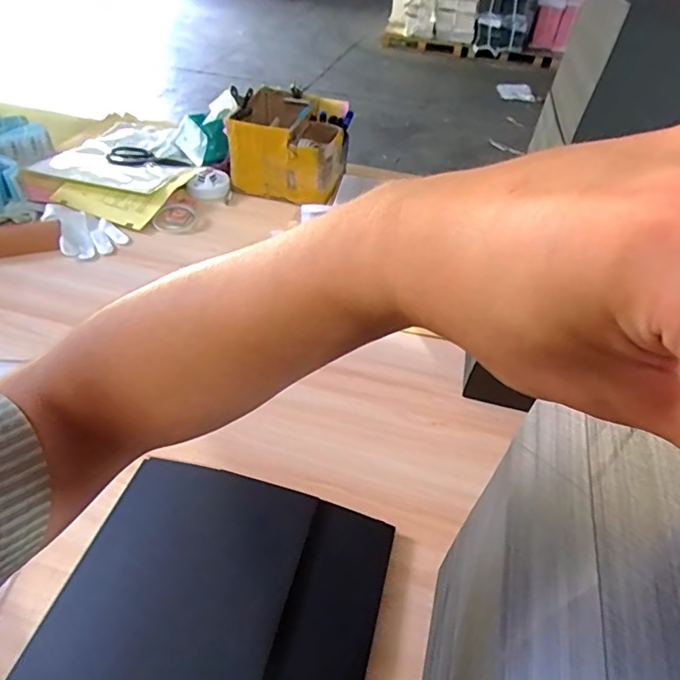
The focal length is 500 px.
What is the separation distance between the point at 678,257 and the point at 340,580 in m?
0.482

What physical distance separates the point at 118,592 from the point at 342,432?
29.6 cm

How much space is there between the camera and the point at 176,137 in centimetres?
110.5

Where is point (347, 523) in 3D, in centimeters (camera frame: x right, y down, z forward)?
(0.8, 19.4, 53.1)

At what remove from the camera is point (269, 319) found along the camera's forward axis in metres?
0.186

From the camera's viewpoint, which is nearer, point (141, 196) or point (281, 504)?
point (281, 504)

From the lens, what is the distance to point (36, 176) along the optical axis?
958mm

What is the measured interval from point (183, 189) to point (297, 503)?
2.383 ft

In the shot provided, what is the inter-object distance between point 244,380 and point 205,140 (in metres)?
0.977

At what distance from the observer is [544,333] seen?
10.9cm

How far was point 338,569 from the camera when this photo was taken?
49.7cm

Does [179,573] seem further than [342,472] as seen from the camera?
No

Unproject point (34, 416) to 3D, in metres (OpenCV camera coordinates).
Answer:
(-0.151, 0.038, 0.249)

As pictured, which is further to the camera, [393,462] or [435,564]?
[393,462]

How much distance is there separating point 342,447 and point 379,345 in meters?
0.184

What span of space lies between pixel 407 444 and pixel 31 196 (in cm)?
82.7

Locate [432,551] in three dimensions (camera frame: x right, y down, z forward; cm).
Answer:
(10.0, 22.9, 54.7)

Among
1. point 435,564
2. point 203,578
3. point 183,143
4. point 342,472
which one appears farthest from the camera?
point 183,143

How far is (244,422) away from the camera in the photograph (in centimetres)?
61.3

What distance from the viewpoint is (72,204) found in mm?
960

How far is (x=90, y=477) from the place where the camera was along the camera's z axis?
0.265m

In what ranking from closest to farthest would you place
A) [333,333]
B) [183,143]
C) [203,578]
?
1. [333,333]
2. [203,578]
3. [183,143]

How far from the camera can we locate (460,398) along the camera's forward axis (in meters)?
0.699
